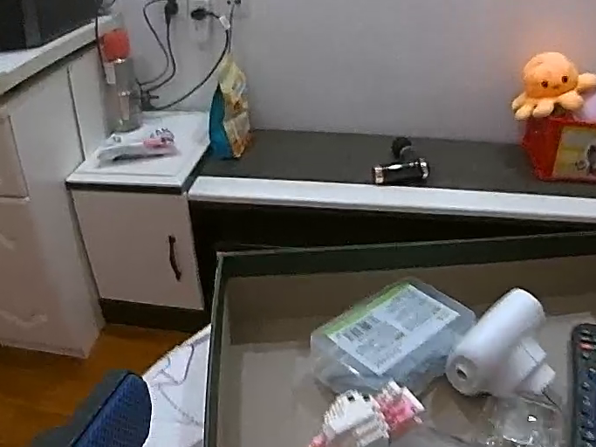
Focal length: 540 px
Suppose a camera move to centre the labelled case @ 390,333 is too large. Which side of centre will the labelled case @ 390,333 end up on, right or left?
Left.
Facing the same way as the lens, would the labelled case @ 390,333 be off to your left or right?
Right.
